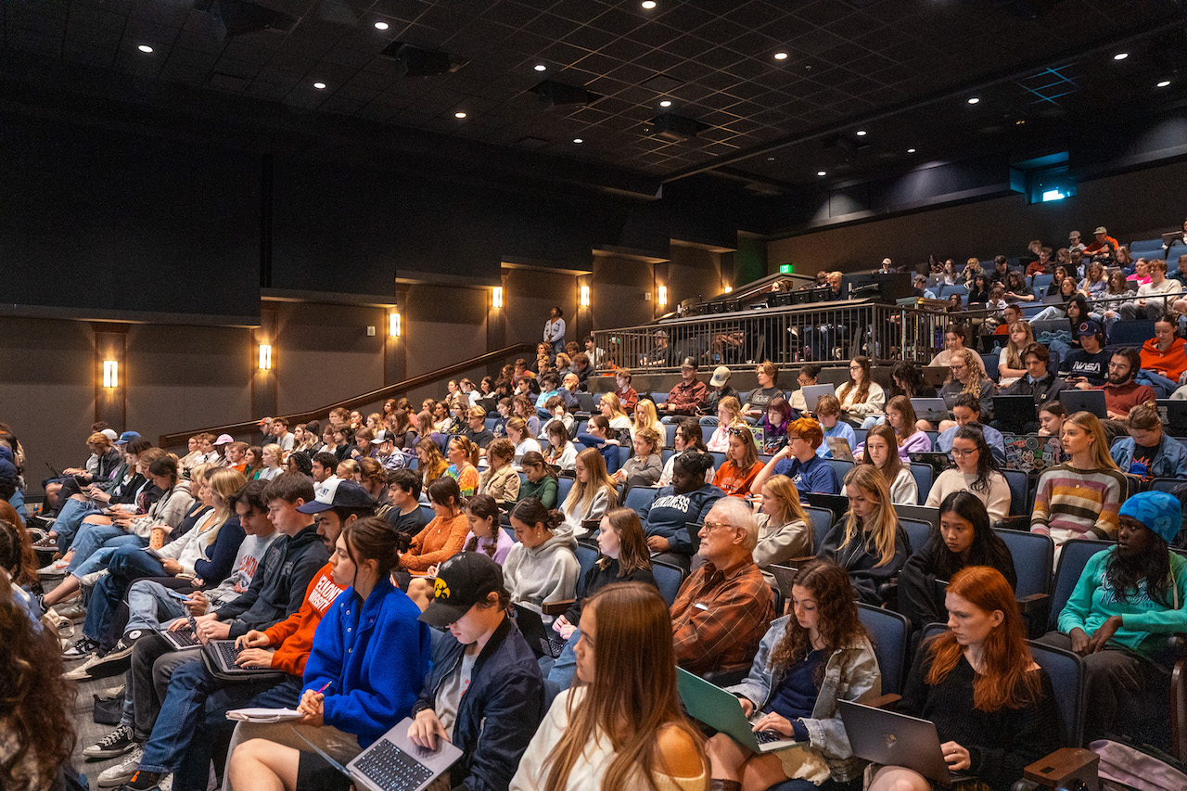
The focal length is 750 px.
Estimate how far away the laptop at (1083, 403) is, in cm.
469.5
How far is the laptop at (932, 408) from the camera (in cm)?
531.2
